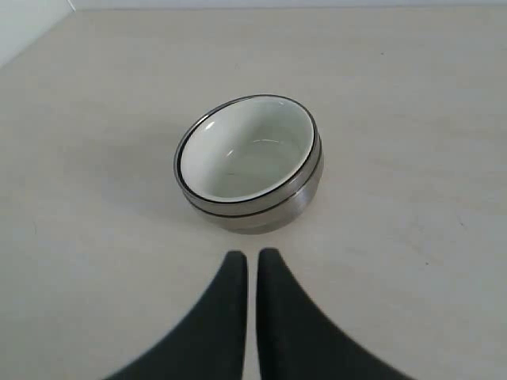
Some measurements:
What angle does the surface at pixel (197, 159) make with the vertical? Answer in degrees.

19

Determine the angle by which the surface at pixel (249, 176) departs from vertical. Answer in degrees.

78

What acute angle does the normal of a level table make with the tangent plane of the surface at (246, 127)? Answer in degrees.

9

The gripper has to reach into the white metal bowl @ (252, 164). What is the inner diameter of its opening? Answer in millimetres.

124

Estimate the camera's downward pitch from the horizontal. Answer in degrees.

48

